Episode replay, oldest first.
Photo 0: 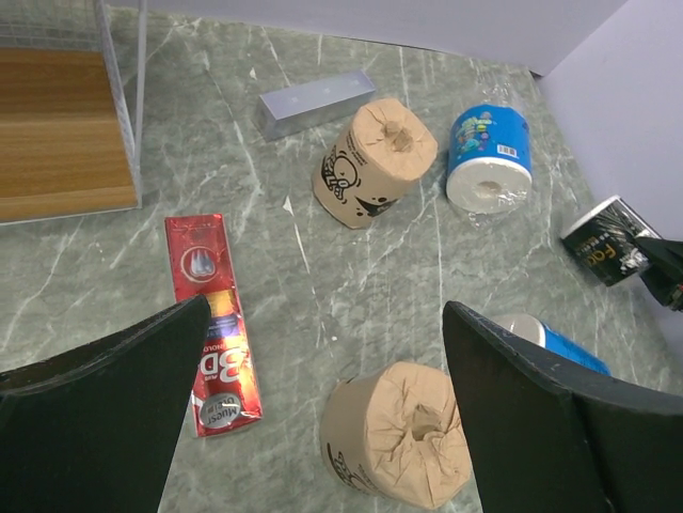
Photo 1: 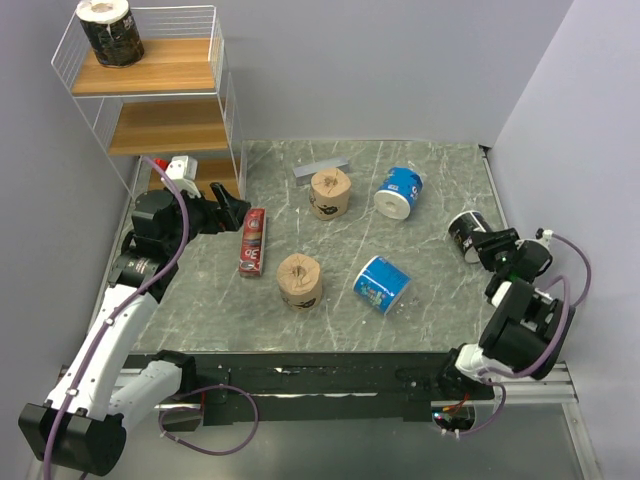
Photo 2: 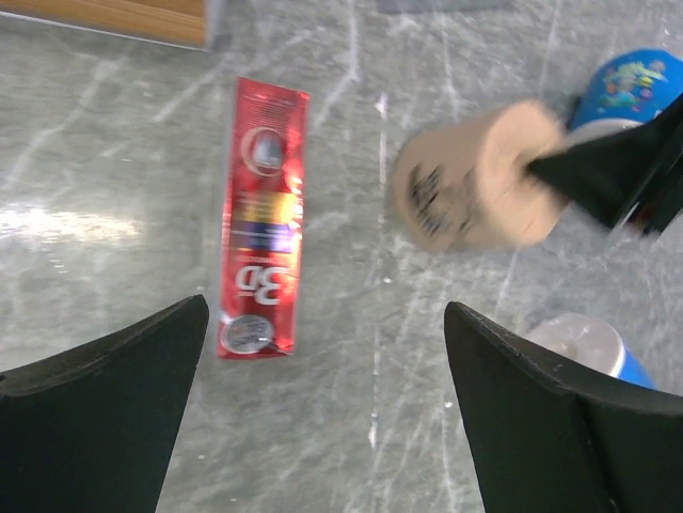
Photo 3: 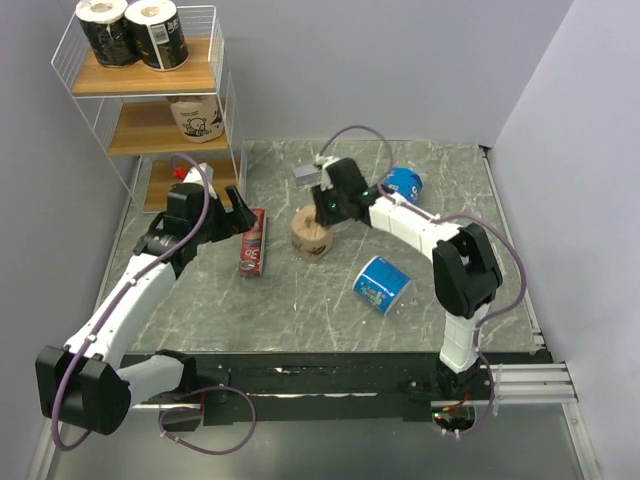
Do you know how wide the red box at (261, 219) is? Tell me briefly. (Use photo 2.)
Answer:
Probably around 5.8cm.
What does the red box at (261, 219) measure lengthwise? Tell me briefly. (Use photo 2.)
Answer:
Probably 19.4cm.
